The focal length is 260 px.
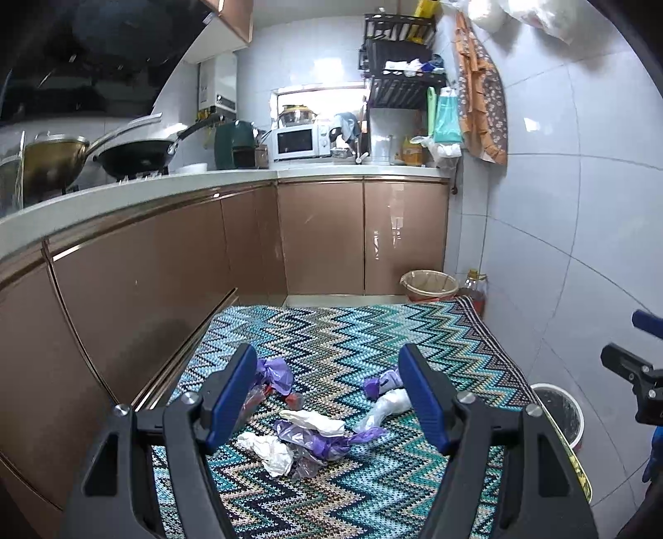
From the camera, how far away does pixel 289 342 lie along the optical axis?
0.469m

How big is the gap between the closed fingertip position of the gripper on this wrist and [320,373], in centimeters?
28.8

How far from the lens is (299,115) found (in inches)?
63.63

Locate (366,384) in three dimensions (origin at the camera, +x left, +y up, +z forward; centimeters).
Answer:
(-5.6, -15.2, 34.2)

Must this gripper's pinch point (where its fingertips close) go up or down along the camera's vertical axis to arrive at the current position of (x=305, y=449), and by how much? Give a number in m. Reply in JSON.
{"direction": "down", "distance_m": 0.154}

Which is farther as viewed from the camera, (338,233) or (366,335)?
(338,233)

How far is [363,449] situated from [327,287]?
1.224 metres

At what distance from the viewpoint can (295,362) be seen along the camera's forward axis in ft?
1.363

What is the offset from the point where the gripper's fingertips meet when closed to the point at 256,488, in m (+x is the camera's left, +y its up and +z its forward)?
(0.080, -0.202, 0.076)

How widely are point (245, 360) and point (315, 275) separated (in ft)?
4.428

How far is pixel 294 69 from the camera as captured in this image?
144.7 cm

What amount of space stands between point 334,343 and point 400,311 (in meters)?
0.176

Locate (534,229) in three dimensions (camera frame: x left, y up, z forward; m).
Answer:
(-0.735, 0.177, 0.671)

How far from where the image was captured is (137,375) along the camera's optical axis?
1.183 ft

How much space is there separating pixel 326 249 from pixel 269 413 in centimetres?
112.2

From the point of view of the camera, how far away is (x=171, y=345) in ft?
1.577

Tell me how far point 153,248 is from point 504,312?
1227 millimetres

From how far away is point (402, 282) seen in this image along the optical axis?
3.798 feet

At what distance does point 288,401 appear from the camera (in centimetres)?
29.1

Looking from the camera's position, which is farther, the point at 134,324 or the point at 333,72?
the point at 333,72

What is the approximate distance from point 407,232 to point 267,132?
125.4 cm

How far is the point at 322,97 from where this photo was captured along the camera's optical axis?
159.2 centimetres

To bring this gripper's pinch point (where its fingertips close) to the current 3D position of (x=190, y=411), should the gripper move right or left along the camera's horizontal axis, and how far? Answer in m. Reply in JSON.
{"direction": "left", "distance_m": 0.045}

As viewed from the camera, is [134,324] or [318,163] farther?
[318,163]

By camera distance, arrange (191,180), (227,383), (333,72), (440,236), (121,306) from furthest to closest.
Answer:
(333,72) > (440,236) > (191,180) > (121,306) > (227,383)

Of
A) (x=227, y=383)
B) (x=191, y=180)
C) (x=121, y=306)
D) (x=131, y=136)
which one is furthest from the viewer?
(x=131, y=136)

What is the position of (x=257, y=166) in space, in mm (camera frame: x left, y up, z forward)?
(437, 698, 1423)
